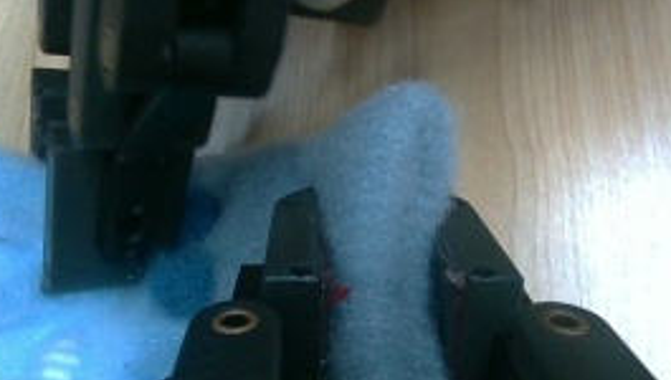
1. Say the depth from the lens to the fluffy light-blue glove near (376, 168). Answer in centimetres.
9.1
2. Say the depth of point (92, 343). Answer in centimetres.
9.8
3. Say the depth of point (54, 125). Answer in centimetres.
8.8
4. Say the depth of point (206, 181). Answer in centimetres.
11.3
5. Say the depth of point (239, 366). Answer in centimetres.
6.0
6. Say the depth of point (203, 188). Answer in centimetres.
11.1
